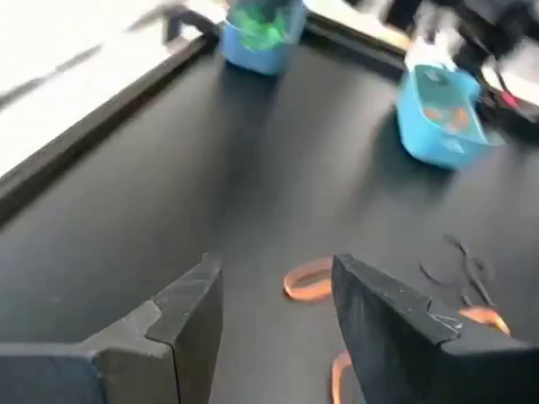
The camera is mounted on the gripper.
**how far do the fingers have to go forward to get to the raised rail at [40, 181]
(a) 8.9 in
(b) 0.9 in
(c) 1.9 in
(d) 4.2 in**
a

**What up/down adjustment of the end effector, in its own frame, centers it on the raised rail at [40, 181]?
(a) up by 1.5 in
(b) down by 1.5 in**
b

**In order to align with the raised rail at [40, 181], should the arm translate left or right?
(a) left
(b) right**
a

